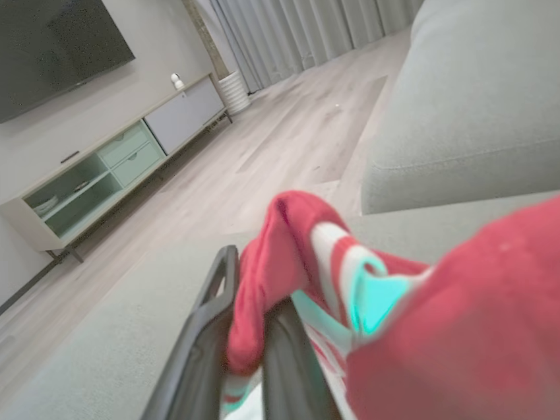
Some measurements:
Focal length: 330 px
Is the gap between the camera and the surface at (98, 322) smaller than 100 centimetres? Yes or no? Yes
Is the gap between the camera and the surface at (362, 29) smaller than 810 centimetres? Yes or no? Yes
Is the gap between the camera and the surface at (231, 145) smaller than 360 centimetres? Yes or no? Yes
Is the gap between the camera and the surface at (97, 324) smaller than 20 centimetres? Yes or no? No
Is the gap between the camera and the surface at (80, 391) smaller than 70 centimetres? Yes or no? Yes
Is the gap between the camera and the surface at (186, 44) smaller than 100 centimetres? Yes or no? No
